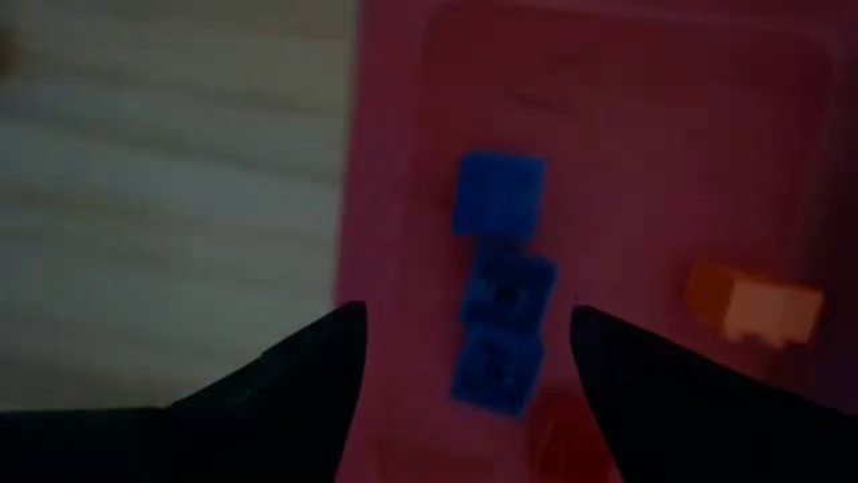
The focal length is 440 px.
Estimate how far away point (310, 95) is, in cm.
18.9
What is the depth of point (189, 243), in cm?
20.4
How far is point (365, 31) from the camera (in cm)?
18.3
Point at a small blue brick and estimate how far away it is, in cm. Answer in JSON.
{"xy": [499, 193], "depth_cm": 16.7}
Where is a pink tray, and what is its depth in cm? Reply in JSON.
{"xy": [665, 99], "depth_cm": 17.8}
